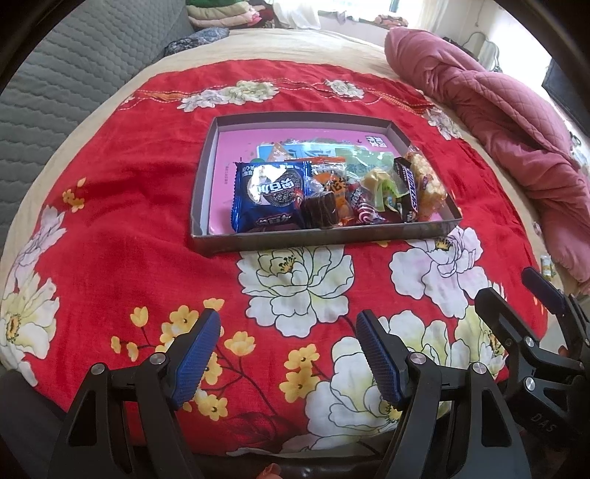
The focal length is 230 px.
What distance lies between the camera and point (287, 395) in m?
0.146

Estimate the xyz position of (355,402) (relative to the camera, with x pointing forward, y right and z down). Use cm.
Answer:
(14.7, 5.2, 11.9)

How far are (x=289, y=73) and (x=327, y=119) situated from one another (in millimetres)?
273

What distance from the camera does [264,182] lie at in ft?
0.603

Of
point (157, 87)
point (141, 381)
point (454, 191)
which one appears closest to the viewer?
point (141, 381)

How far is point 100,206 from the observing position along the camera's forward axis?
0.744 ft

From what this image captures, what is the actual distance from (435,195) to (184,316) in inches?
11.03

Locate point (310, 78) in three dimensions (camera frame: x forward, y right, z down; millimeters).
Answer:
(434, 49, -423)

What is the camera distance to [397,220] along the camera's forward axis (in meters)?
0.228

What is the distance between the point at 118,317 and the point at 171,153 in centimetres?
22.4

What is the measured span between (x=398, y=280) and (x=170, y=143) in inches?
13.84

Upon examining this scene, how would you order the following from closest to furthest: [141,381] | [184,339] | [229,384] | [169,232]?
[141,381] < [184,339] < [229,384] < [169,232]

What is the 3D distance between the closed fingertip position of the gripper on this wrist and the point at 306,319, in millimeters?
62

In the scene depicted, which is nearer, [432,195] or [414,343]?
[414,343]

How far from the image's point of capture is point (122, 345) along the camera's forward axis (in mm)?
150

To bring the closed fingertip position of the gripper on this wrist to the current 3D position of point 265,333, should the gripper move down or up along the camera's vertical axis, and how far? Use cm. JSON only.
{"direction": "down", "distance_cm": 3.0}

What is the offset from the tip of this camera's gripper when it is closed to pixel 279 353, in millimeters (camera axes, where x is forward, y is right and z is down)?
(37, -9, 45)

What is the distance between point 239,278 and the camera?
198 mm

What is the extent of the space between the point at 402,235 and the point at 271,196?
144mm

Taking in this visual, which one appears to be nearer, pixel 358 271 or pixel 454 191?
pixel 358 271

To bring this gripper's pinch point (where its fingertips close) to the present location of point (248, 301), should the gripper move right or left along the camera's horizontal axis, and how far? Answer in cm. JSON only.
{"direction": "left", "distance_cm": 3.6}

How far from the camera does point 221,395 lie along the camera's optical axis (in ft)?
0.453

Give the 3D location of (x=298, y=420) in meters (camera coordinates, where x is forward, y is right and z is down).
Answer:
(0.137, 0.006, 0.126)

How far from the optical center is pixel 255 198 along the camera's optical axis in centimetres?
18.1

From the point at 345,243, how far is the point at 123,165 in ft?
0.987

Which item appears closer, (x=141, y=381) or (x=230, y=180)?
(x=141, y=381)

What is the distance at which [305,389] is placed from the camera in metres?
0.151
